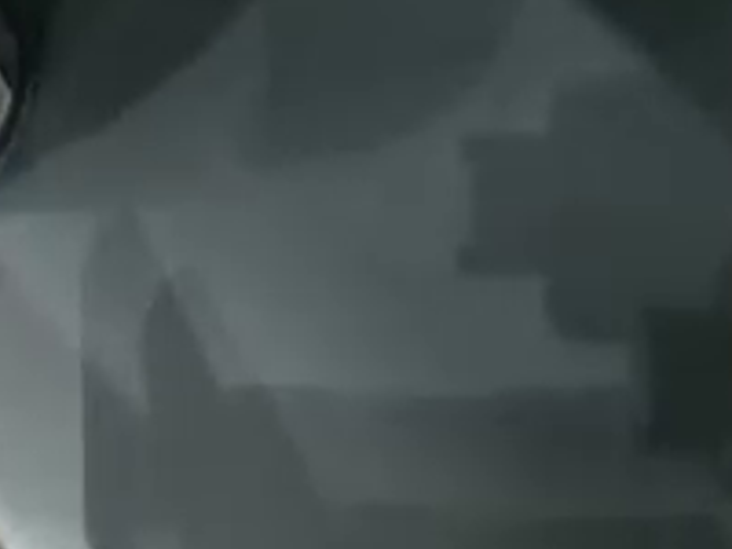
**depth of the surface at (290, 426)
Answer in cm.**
21.9

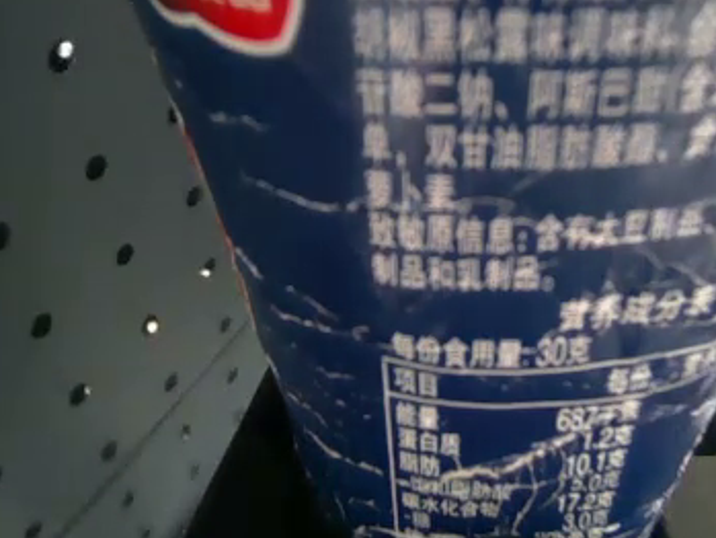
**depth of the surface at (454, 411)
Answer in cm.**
5.4

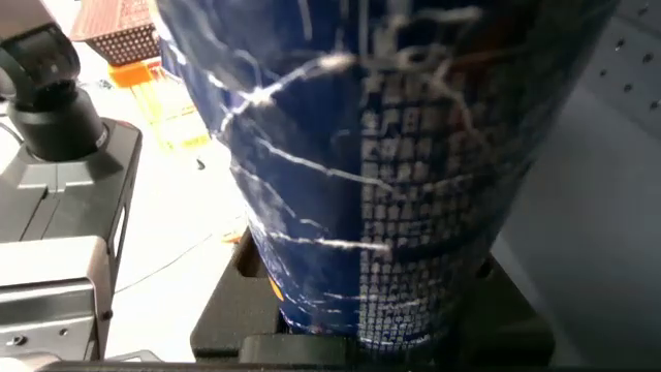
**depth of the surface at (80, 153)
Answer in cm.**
42.1

